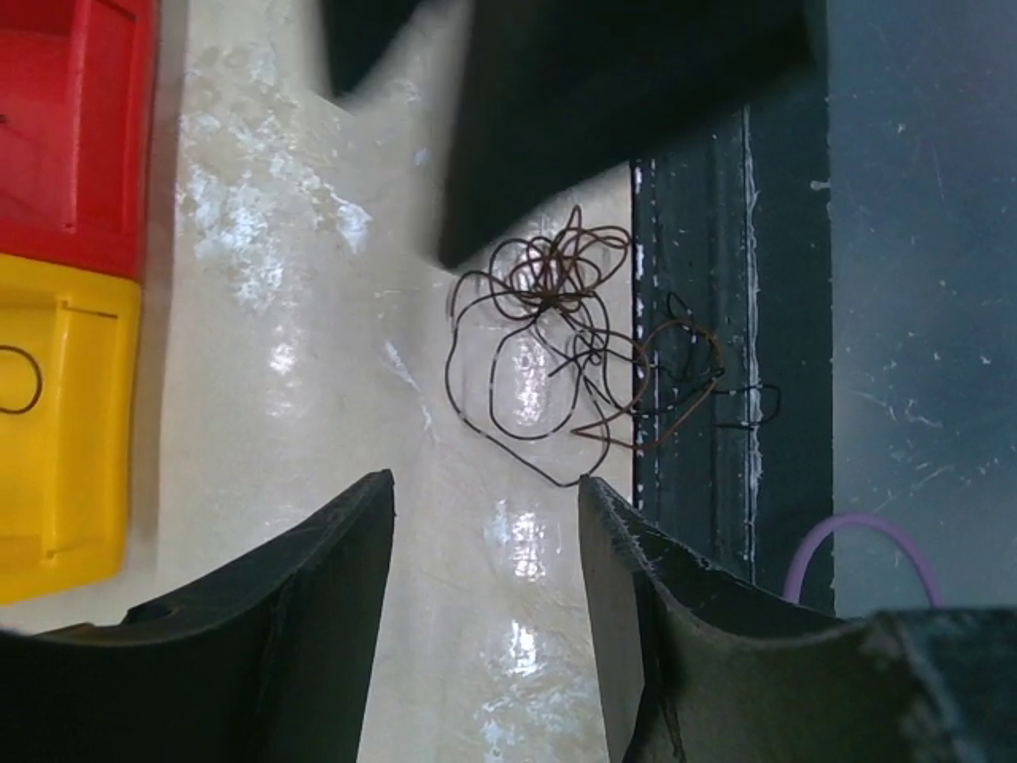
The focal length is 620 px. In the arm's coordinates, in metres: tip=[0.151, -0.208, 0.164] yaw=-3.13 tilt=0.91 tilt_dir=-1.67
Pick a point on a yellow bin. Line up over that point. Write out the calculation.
Yellow bin: at (69, 321)
Where the gripper would land: (451, 456)
Error right in the image ~ -0.146 m
Error up in the image ~ 0.053 m
Image right, in the arm's axes = (cos(yaw), sin(yaw)) = (cos(-3.13), sin(-3.13)) = (-1.000, -0.012)
Image up, in the arm's axes = (-sin(yaw), cos(yaw)) = (0.012, -1.000)
Move = error right * image right + error up * image up = -0.146 * (-1.000, -0.012) + 0.053 * (0.012, -1.000) = (0.147, -0.051) m
New position = tip + move = (0.151, -0.208) + (0.147, -0.051) = (0.298, -0.259) m
Distance to move = sqrt(0.147**2 + (-0.051)**2) = 0.156 m
Already lined up (within 0.02 m)? 0.156 >= 0.02, so no
